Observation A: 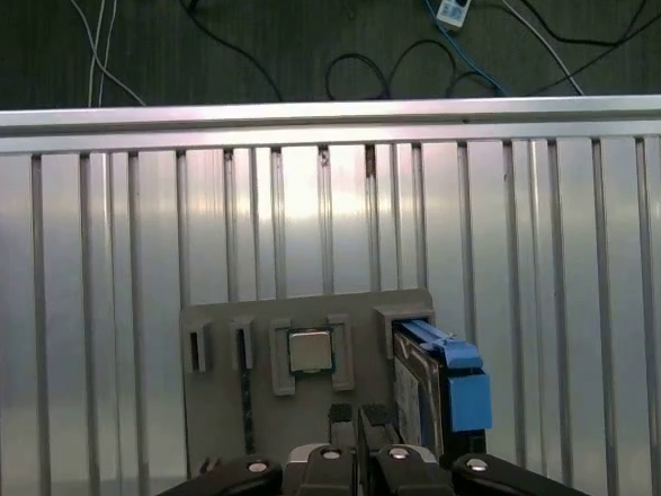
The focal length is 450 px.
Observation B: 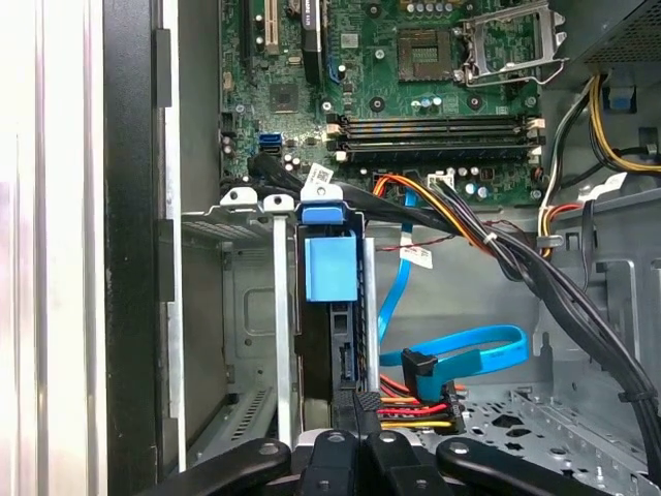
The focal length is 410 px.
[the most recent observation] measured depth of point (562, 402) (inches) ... 11.7
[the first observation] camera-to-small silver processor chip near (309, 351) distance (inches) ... 13.9
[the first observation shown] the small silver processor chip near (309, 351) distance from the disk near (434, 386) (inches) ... 5.7
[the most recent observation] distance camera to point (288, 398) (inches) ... 6.7
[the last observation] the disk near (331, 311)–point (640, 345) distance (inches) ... 6.8
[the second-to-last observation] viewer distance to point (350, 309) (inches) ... 14.5
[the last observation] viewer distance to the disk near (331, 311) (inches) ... 6.8
